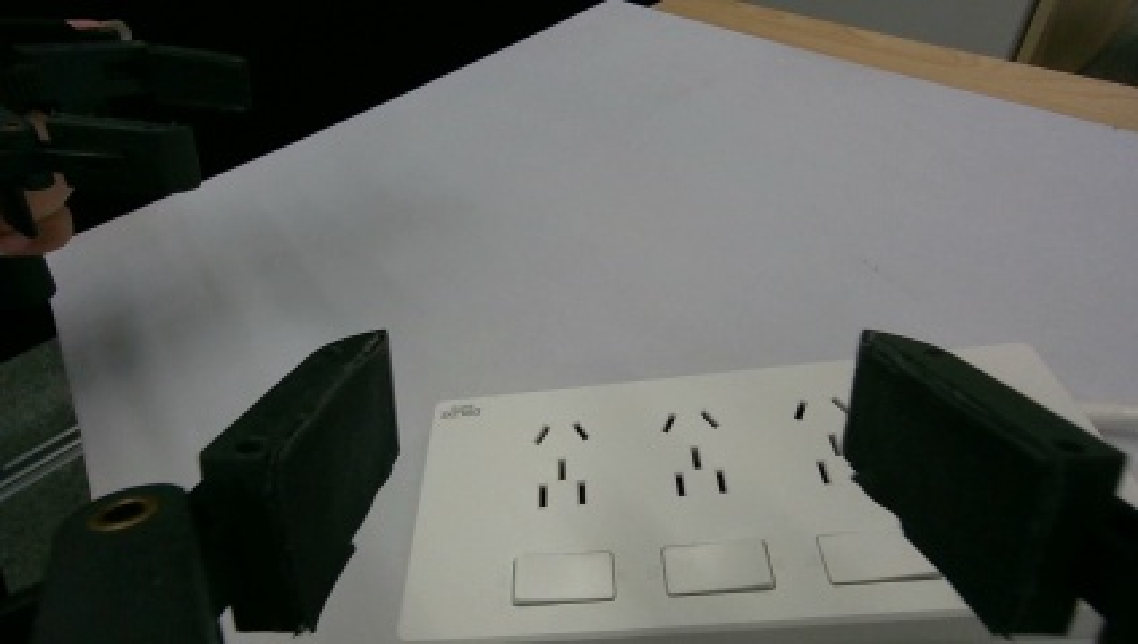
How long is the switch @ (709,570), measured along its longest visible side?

around 0.028 meters

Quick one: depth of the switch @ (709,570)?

around 0.163 meters

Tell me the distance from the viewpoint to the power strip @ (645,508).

around 0.179 meters

